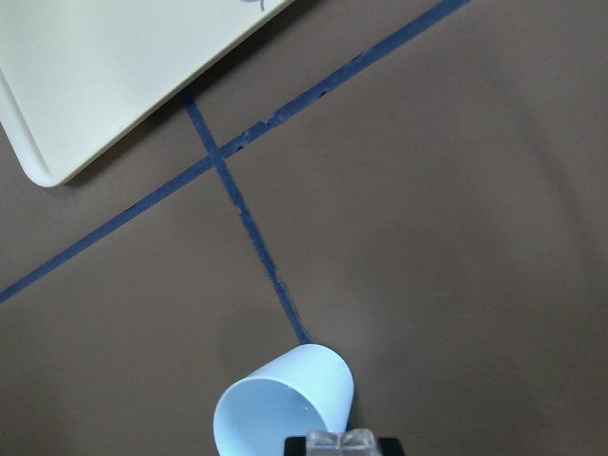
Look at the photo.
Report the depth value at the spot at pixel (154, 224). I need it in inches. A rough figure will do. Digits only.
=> 15
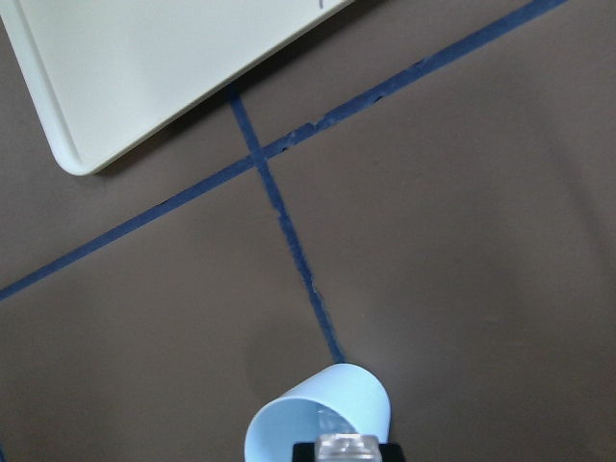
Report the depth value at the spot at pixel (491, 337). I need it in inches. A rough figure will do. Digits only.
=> 11
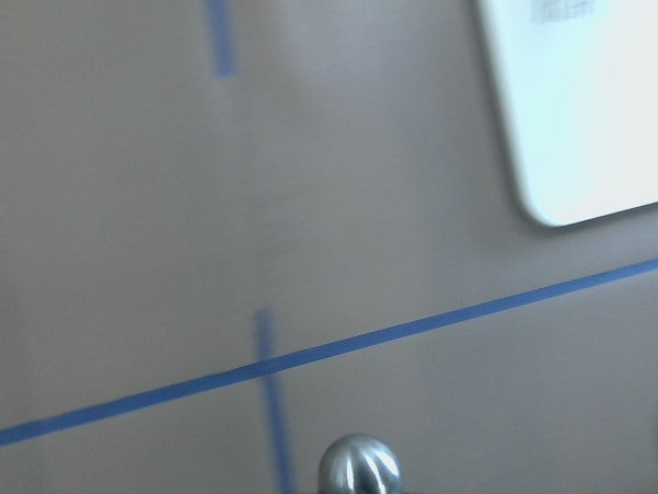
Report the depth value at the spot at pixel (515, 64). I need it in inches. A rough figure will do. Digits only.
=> 15
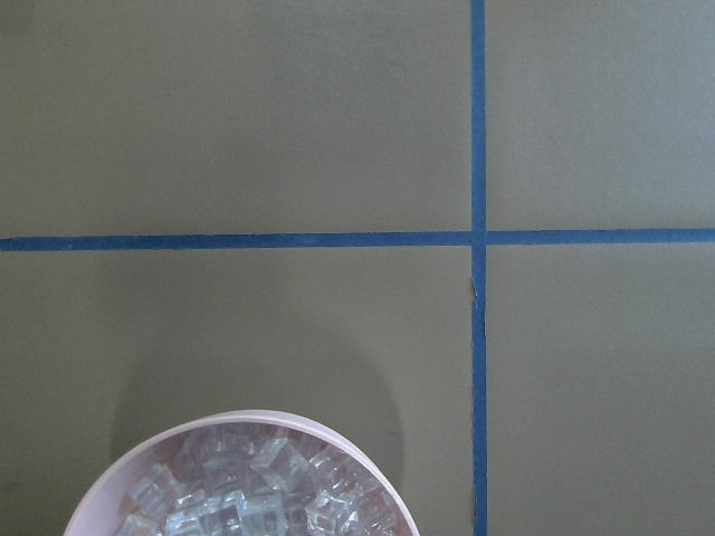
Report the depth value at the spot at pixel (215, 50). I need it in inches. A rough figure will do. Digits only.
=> 14
